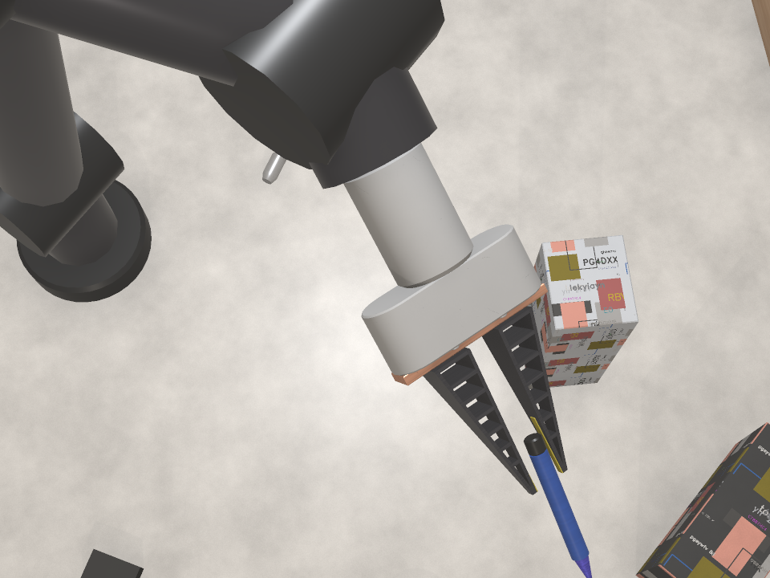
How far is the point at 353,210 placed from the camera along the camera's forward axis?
3.631 ft

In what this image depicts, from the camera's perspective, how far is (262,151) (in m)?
1.129

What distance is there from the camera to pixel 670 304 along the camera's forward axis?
1072mm

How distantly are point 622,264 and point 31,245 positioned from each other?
0.485m

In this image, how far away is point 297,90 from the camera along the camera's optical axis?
549 mm

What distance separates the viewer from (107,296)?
1.072m

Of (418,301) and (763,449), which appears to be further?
(763,449)

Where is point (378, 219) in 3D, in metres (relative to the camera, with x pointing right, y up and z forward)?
(-0.004, 0.037, 0.609)

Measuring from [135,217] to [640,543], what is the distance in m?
0.552

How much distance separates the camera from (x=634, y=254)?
108.9cm

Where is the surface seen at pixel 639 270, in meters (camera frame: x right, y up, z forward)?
(0.245, 0.017, 1.084)

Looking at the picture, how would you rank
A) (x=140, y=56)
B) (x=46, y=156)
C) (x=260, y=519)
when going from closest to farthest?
(x=140, y=56)
(x=46, y=156)
(x=260, y=519)

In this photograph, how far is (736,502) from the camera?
3.009 ft

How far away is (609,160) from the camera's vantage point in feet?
3.682

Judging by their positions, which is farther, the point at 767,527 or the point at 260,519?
the point at 260,519

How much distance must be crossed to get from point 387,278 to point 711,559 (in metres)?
0.389

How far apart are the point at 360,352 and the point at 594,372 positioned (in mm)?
217
